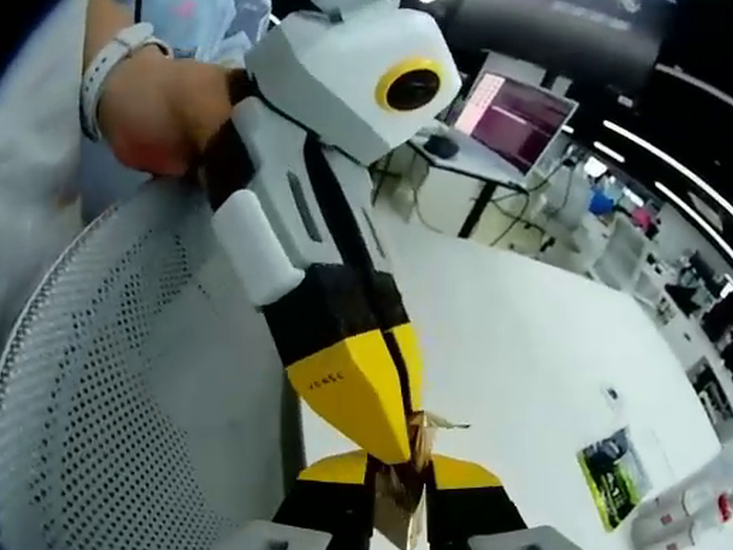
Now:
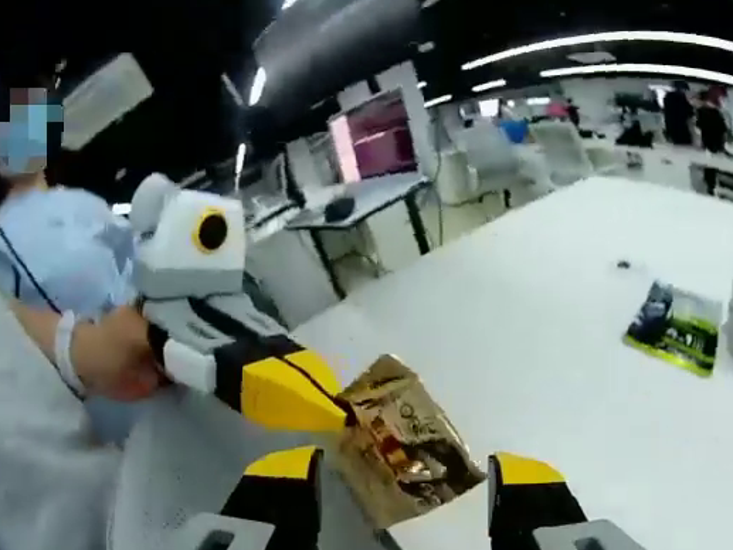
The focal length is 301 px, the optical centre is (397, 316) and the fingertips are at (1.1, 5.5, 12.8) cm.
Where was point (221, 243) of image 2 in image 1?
[407, 108]
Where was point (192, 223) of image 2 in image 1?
[400, 58]
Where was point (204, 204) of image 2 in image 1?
[433, 52]
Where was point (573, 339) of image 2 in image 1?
[547, 422]
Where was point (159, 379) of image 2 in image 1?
[185, 175]
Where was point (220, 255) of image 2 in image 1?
[390, 119]
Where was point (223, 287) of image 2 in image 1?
[356, 150]
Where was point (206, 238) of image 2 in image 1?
[395, 89]
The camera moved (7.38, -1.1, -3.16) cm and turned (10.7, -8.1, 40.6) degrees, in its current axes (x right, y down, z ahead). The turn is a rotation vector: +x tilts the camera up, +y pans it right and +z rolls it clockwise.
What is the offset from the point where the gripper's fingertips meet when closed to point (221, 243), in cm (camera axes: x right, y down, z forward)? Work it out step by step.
In image 1: (407, 108)
Lens distortion: too large to triangulate
Depth: about 15.9 cm
Right of the camera: about -10.9 cm
Down from the camera: about -4.6 cm
From the fingertips = (right, down, depth) - fingertips = (-10.9, -4.6, 15.9) - (1.1, 5.5, 12.8) = (-12.0, -10.1, 3.1) cm
Between the fingers? no
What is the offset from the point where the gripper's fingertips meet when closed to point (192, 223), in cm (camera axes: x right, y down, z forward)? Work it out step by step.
In image 1: (400, 58)
Lens distortion: too large to triangulate
Depth: about 13.7 cm
Right of the camera: about -11.8 cm
Down from the camera: about -5.4 cm
From the fingertips = (right, down, depth) - fingertips = (-11.8, -5.4, 13.7) - (1.1, 5.5, 12.8) = (-12.9, -10.9, 0.9) cm
Between the fingers? no
